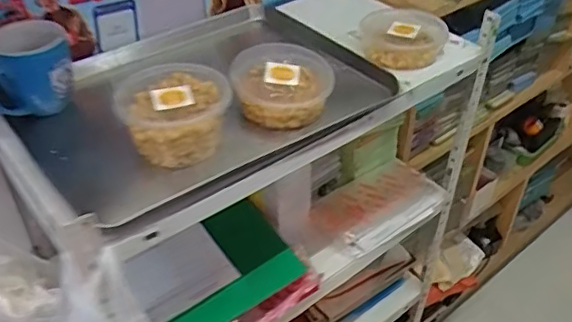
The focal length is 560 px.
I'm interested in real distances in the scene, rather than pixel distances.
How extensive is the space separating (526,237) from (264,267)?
142.4 centimetres

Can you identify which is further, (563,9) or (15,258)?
(563,9)

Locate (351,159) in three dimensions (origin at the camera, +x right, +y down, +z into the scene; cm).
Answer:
(10.8, -0.2, 92.7)

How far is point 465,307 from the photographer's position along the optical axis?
172.0 cm

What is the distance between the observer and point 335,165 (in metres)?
0.948

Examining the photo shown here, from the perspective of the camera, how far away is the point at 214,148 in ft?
1.918

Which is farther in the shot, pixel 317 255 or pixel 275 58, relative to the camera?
pixel 317 255

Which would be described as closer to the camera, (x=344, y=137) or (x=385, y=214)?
(x=344, y=137)

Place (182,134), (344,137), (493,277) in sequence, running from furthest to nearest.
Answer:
(493,277), (344,137), (182,134)

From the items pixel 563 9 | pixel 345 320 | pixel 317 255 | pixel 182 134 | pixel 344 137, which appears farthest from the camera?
pixel 563 9

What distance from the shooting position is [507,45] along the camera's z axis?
109.9cm

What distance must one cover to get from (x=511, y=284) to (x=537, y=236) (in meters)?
0.273

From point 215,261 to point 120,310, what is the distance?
203 millimetres

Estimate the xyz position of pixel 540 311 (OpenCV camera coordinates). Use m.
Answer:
(0.781, 0.462, 1.730)

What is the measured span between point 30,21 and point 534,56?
1.070 meters

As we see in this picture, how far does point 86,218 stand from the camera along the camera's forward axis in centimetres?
46.4

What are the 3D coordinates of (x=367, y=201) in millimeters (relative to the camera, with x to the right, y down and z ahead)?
(133, 66, 923)

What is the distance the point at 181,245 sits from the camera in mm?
716

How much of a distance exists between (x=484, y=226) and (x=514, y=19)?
731mm

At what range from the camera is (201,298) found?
2.346 ft

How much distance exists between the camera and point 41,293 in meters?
0.688

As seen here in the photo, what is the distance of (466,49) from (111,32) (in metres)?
0.483

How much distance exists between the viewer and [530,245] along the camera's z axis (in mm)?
1946
